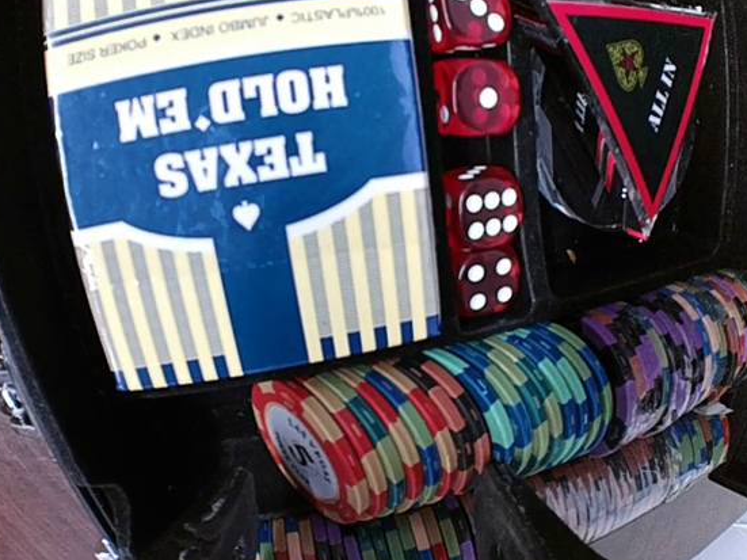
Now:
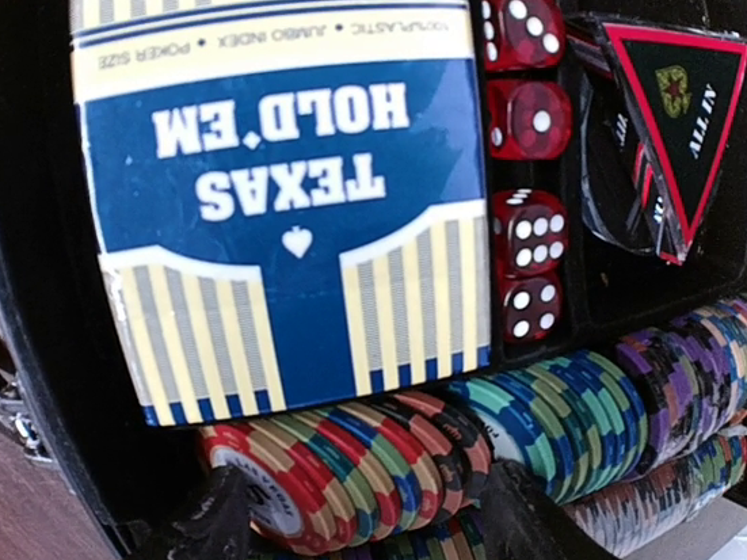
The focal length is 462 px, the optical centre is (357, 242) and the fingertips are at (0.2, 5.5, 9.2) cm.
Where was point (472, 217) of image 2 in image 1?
[413, 189]
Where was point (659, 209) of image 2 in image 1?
[622, 184]
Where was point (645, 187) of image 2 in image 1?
[608, 163]
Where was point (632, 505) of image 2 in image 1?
[606, 483]
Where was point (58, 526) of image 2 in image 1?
[50, 503]
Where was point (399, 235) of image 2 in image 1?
[341, 207]
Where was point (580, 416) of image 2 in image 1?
[538, 385]
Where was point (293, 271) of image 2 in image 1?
[243, 243]
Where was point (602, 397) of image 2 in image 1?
[561, 367]
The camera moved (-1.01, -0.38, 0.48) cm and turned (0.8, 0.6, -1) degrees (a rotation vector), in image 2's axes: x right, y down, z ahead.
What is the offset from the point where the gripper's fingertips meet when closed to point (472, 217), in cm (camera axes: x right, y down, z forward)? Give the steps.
Match in image 1: (413, 189)
Lens distortion: small
With the camera's turn undone = (413, 189) rotated by (-0.8, -0.6, 1) degrees = (409, 197)
Shift in x = 409 - 472 = -63 px
Pixels from centre = 409 - 357 = 52 px
Depth = (focal length * move right - pixels from centre * move ahead) / shift = (462 * (-1.01) - 52 * 0.48) / (-63) = (-466.62 - 24.96) / (-63) = -491.58 / (-63) = 7.8 cm
Right of the camera = (x - centre x) * depth / focal length = (472 - 357) * 7.8 / 462 = 1.9 cm
Down from the camera = (y - centre y) * depth / focal length = (217 - 242) * 7.8 / 462 = -0.4 cm
From the fingertips = (right, down, depth) - fingertips = (1.9, -0.4, 7.8) - (0.2, 5.5, 9.2) = (1.7, -5.9, -1.4) cm
Would the fingertips close on that exact spot? no
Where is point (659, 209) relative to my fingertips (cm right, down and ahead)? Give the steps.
Match in image 1: (622, 184)
Lens distortion: too large to triangulate
Depth by eye ~ 9.5 cm
Right of the camera ~ 7.3 cm
Down from the camera ~ -0.8 cm
From the fingertips = (right, down, depth) - fingertips = (7.3, -0.8, 9.5) - (0.2, 5.5, 9.2) = (7.1, -6.3, 0.3) cm
Would the fingertips close on that exact spot? no
